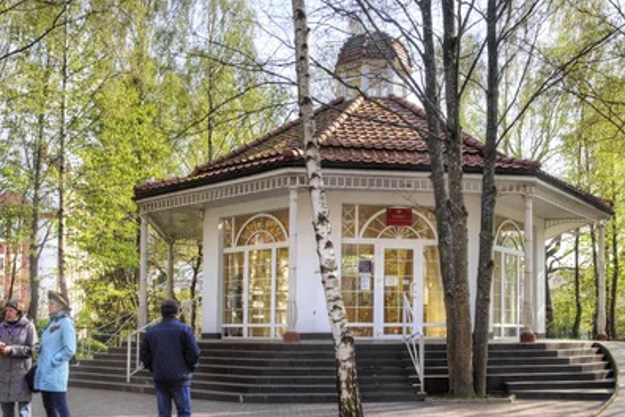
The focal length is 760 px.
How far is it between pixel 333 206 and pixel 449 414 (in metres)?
6.66

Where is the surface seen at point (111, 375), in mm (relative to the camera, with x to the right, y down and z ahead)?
(-4378, 3631, 16709)

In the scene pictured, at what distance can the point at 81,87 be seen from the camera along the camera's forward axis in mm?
23549

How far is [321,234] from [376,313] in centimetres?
775

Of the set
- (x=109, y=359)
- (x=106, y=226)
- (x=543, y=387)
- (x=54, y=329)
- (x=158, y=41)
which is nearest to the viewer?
(x=54, y=329)

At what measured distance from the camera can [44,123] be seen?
2349cm

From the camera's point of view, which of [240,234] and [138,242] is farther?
[138,242]

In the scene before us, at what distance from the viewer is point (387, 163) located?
15.5m

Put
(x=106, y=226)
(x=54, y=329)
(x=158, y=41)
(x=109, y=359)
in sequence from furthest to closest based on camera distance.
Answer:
1. (x=158, y=41)
2. (x=106, y=226)
3. (x=109, y=359)
4. (x=54, y=329)

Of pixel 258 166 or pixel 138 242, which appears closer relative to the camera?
pixel 258 166

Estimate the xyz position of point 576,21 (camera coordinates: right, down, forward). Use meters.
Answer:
(8.03, -5.68, 22.77)

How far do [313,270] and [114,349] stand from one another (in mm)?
5561

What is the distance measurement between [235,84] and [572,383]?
57.7 ft

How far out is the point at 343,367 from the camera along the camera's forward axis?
927 centimetres

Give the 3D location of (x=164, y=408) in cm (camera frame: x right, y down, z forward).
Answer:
(-146, 199, 760)

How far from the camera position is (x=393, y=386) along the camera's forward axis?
1335 centimetres

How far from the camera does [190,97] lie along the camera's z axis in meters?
29.1

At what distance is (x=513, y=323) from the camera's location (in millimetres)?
18571

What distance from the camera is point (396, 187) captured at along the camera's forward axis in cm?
1593

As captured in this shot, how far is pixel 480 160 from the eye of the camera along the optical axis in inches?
645

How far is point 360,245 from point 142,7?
15383 mm

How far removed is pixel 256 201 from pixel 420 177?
428 cm

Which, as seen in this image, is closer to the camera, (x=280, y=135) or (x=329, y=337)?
(x=329, y=337)
